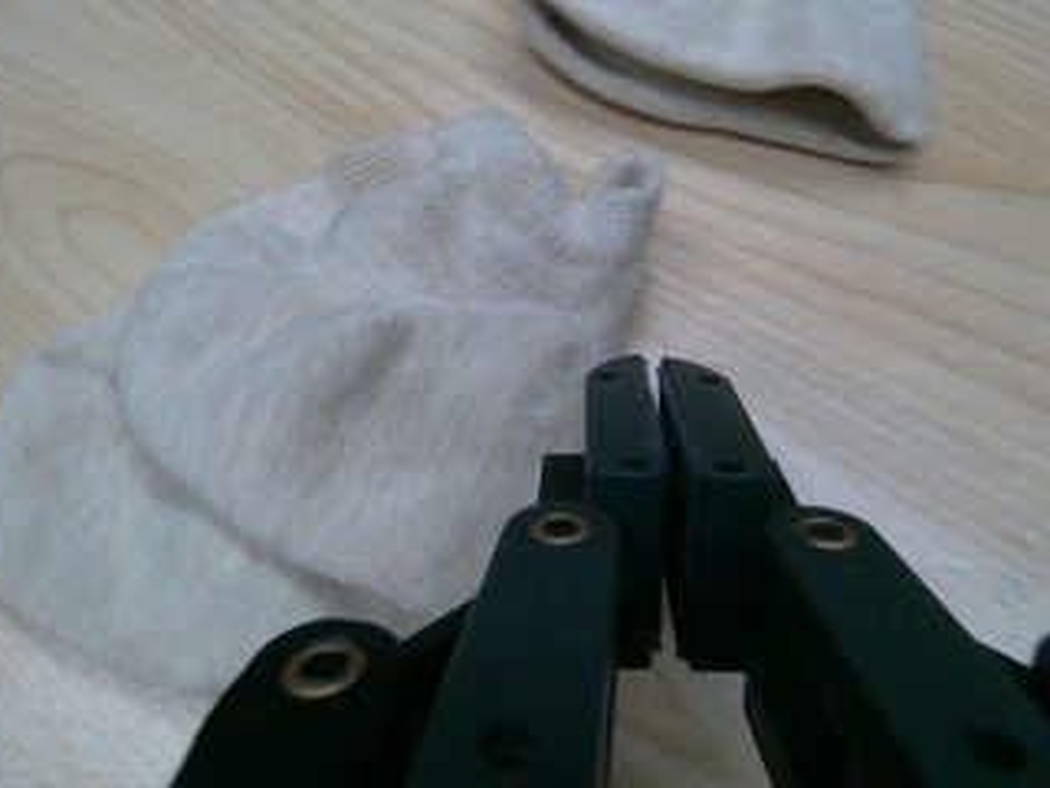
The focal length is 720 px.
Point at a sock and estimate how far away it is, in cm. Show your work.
Location: (795, 73)
Edges: (572, 82), (926, 82)
Size in the image = 926 - 572 = 354 px
Real size ~ 7.1 cm
Distance = focal length * real size / size in the image = 720 * 7.1 / 354 = 14.4 cm
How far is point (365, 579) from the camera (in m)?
0.088
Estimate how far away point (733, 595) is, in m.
0.074
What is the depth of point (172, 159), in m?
0.145
